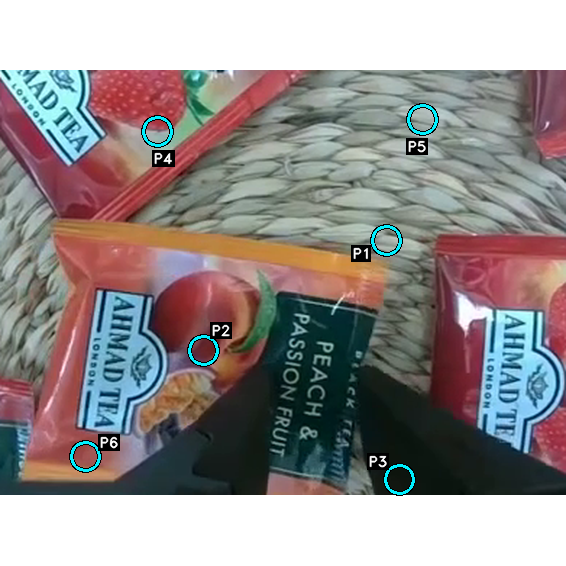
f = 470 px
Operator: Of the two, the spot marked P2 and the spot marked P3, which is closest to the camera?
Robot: the spot marked P3
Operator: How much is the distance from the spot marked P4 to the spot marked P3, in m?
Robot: 0.088 metres
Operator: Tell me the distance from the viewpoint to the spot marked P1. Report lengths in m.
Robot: 0.108 metres
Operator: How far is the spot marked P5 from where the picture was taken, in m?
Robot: 0.106 metres
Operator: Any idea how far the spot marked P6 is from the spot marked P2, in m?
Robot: 0.038 metres
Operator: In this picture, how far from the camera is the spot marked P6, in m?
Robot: 0.108 metres
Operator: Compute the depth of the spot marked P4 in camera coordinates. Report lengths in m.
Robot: 0.107 metres
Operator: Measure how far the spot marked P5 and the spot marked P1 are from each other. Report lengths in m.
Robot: 0.028 metres
